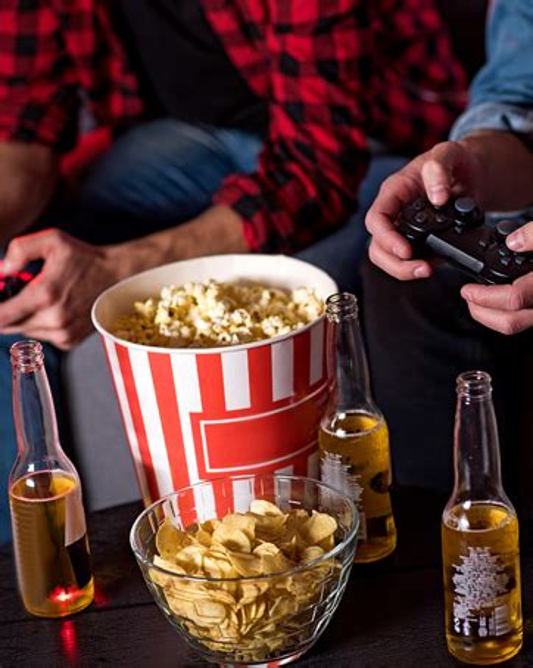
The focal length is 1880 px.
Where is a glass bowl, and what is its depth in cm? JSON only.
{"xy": [251, 599], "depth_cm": 139.4}
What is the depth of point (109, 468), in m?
2.200
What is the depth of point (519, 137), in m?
2.059
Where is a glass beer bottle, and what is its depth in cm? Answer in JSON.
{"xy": [480, 537], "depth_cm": 143.1}
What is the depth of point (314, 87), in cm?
213.8
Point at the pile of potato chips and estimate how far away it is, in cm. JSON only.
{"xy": [248, 578], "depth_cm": 139.0}
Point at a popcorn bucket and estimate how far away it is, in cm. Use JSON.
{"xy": [220, 385], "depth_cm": 162.3}
